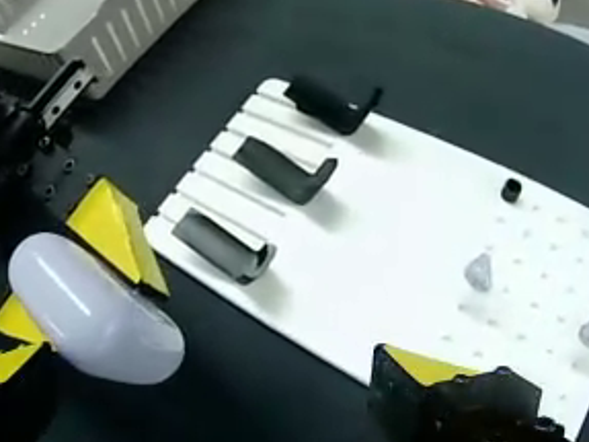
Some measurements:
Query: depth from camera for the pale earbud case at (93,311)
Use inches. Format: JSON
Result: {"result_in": 4}
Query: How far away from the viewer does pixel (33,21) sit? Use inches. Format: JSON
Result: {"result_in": 19}
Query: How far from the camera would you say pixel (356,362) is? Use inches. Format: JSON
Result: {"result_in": 9}
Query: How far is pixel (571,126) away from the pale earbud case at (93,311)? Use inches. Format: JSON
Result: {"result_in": 13}
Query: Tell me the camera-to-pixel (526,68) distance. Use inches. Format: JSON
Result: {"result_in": 12}
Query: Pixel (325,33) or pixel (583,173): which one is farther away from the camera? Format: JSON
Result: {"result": "pixel (325,33)"}
